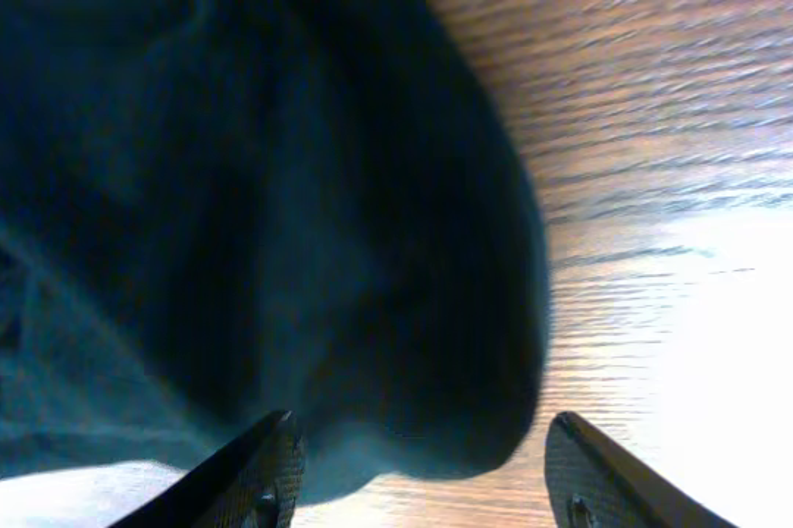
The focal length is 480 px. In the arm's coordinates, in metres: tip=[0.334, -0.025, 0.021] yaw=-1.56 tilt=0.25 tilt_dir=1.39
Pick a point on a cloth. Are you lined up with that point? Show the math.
Cloth: at (250, 220)
Spot straight below the gripper: (447, 366)
Offset right in the image: about -0.047 m
Offset up in the image: about 0.036 m
Image right, in the arm's axes = (cos(yaw), sin(yaw)) = (cos(-1.56), sin(-1.56)) = (0.011, -1.000)
Image up, in the arm's axes = (-sin(yaw), cos(yaw)) = (1.000, 0.011)
Move = offset right * image right + offset up * image up = -0.047 * (0.011, -1.000) + 0.036 * (1.000, 0.011) = (0.035, 0.047) m
New position = tip + move = (0.334, -0.025) + (0.035, 0.047) = (0.369, 0.022) m
Length of the move = sqrt(0.035^2 + 0.047^2) = 0.059 m
Lined up (within 0.02 m)? 0.059 >= 0.02, so no
